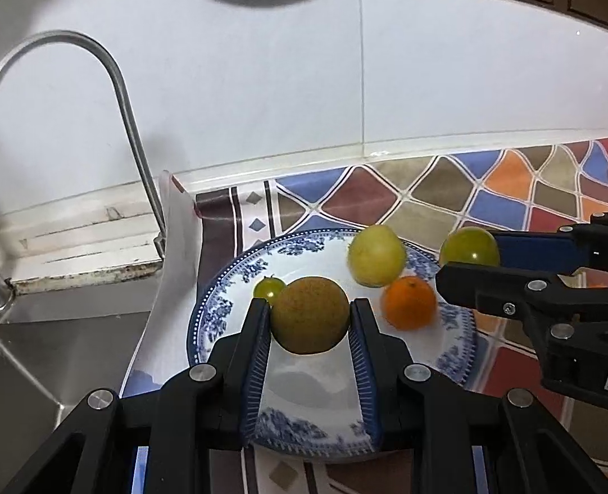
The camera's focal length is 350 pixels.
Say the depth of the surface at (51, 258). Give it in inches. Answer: Somewhere near 14.1 in.
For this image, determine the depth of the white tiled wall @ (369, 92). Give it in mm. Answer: Depth: 348 mm.
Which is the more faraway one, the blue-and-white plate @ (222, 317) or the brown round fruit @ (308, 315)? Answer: Probably the blue-and-white plate.
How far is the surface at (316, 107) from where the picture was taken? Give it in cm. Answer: 34.9 cm, roughly.
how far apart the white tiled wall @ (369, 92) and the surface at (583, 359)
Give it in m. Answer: My estimate is 0.347 m.
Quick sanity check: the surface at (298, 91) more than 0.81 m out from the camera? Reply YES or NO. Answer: NO
